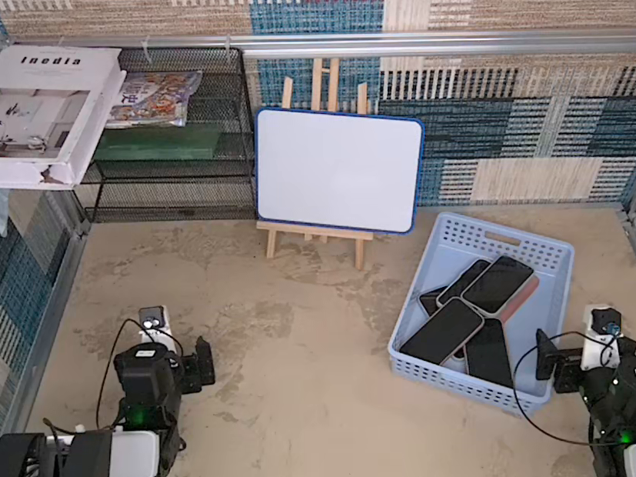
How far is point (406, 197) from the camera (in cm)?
105.2
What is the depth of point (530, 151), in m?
1.170
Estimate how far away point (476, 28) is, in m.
0.969
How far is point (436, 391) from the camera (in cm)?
95.1
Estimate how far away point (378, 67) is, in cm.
101.9
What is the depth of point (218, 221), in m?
1.218
